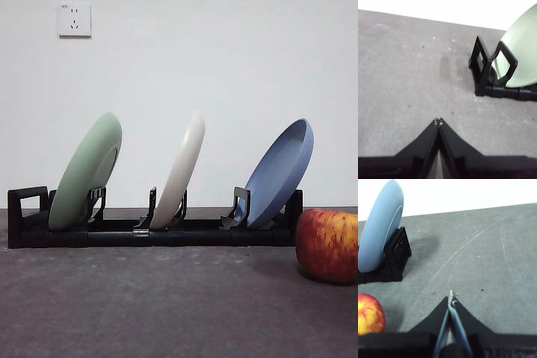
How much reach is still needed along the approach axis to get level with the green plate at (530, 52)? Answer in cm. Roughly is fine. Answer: 24 cm
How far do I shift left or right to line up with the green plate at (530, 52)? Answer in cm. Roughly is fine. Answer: 19 cm right
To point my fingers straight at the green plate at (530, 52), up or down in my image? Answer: up
